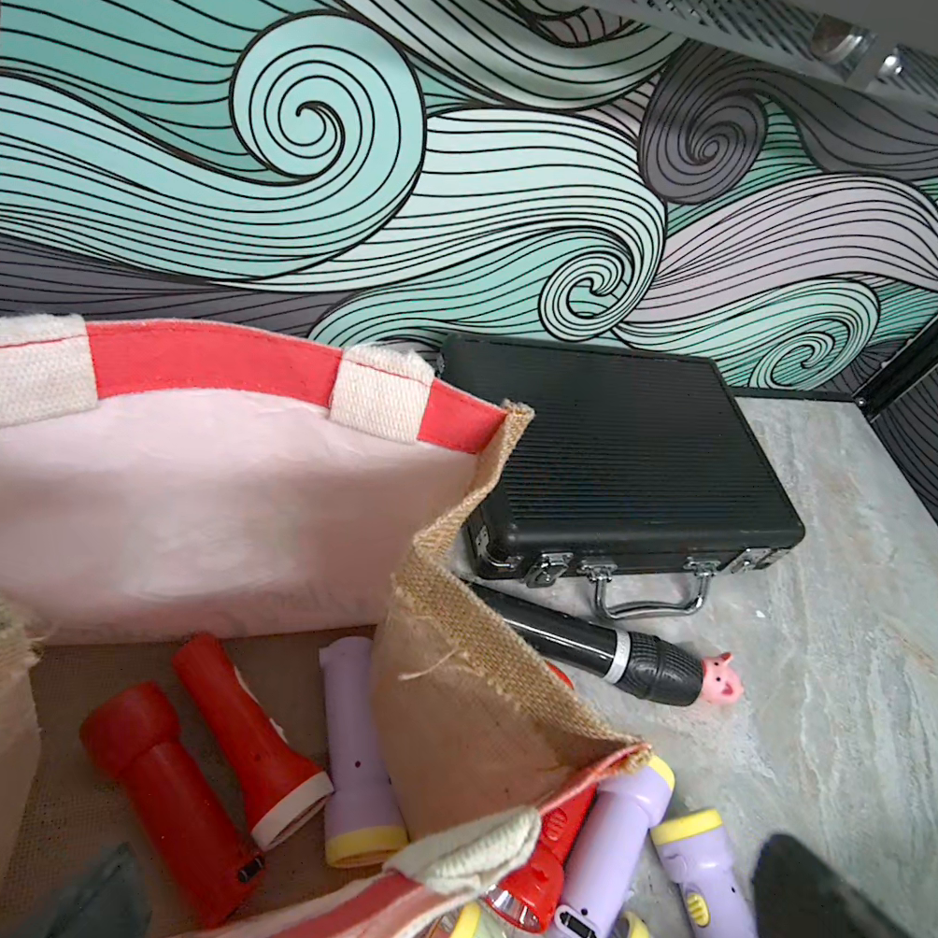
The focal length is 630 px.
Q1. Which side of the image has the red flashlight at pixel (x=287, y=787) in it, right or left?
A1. Left.

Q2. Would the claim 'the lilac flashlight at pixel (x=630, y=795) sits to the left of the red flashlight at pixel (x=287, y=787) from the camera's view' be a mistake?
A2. Yes.

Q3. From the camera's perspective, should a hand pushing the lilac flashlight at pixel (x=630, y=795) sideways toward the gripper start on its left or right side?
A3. Right.

